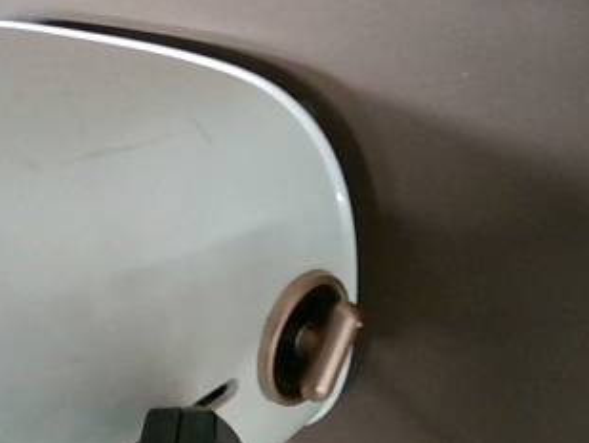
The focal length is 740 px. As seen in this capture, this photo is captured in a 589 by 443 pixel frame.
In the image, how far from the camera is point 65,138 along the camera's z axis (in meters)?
0.181

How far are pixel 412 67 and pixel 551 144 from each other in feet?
0.145

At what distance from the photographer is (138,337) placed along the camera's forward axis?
0.165m

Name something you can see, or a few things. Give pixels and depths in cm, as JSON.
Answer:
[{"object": "button", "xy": [326, 346], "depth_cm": 21.0}]

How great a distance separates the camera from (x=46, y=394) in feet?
0.483

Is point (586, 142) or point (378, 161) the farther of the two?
point (378, 161)

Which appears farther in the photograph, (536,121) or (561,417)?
(561,417)

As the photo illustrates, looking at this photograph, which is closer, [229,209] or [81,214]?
[81,214]

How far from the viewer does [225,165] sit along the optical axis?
0.641 ft

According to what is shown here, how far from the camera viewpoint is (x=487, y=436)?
0.242m

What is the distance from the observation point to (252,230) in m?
0.194

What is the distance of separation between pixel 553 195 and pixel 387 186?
0.051 meters

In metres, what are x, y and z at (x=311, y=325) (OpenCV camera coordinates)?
(0.004, 0.030, 0.214)

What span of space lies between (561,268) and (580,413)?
4.4 centimetres

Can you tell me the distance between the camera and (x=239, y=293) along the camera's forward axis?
0.190 m

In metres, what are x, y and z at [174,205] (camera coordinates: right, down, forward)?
(-0.030, -0.004, 0.180)

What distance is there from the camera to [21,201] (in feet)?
0.520

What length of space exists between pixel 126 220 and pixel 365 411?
0.138 m
